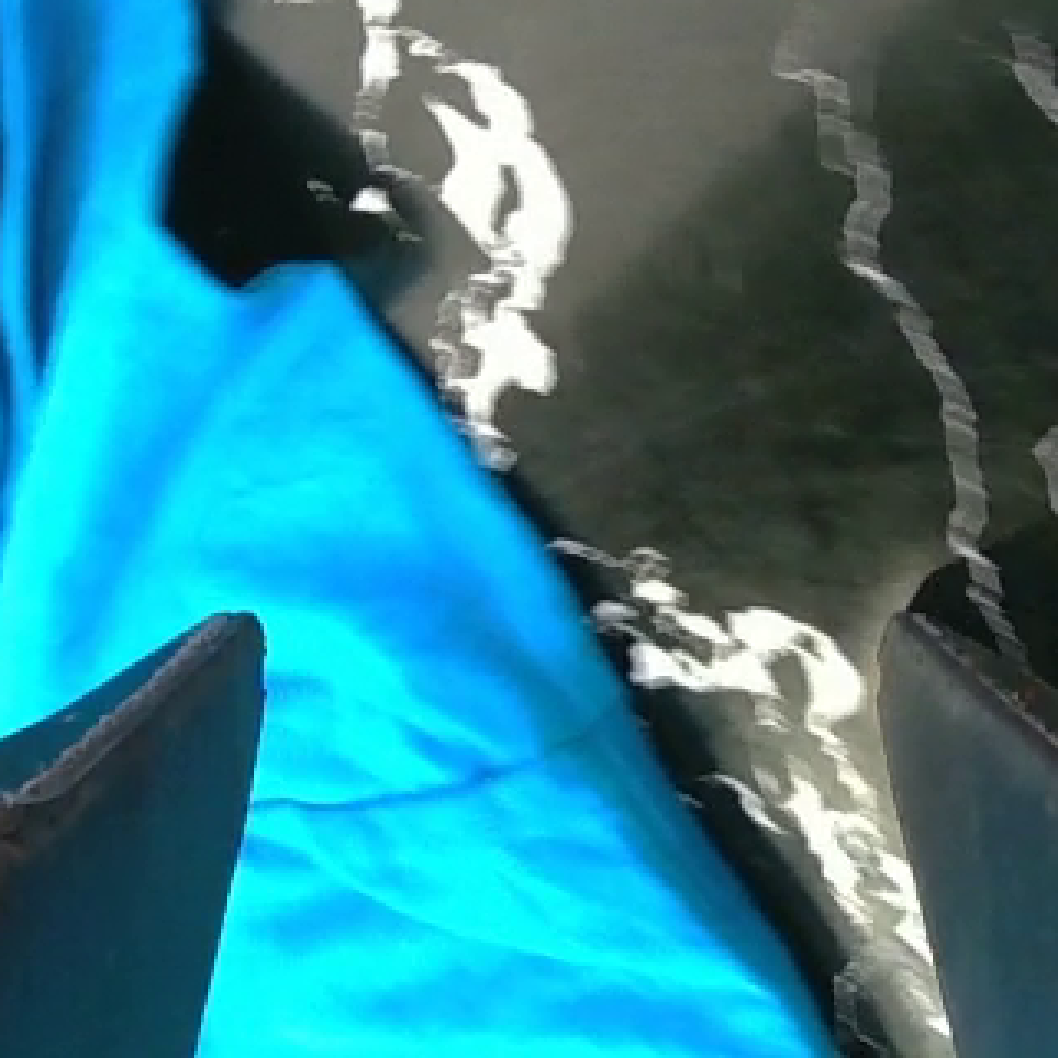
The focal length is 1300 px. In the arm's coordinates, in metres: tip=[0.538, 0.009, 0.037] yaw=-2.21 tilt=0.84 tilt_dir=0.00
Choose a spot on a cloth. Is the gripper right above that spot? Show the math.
Cloth: pixel (509, 1023)
Going straight down, the gripper lands at: (671, 592)
Offset right in the image ≈ -0.023 m
Offset up in the image ≈ -0.071 m
Image right, in the arm's axes = (cos(yaw), sin(yaw)) = (cos(-2.21), sin(-2.21)) = (-0.597, -0.803)
Image up, in the arm's axes = (-sin(yaw), cos(yaw)) = (0.803, -0.597)
Move = offset right * image right + offset up * image up = -0.023 * (-0.597, -0.803) + (-0.071) * (0.803, -0.597) = (-0.043, 0.061) m
Target = tip + move = (0.538, 0.009) + (-0.043, 0.061) = (0.495, 0.070) m
Distance to move = sqrt((-0.043)^2 + 0.061^2) = 0.075 m
Lined up (within 0.02 m)? 0.075 >= 0.02, so no
